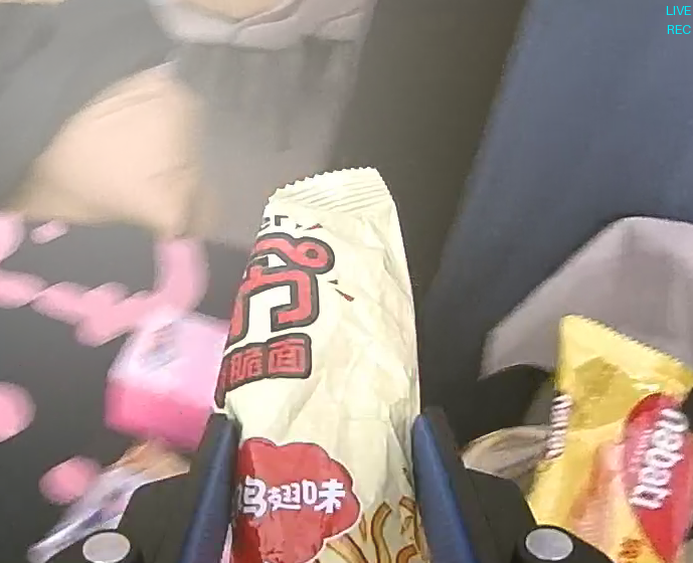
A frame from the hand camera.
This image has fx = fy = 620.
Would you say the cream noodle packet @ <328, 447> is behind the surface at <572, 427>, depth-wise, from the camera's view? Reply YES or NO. NO
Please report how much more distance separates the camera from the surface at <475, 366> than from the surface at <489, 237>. ~8.3 cm
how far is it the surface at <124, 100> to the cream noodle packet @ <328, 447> ~53.8 cm
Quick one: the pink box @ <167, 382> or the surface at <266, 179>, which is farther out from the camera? the surface at <266, 179>
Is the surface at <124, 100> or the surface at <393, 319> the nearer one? the surface at <393, 319>
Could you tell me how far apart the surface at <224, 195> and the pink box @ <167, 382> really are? ~169.4 cm
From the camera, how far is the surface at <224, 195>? ~197.1 cm
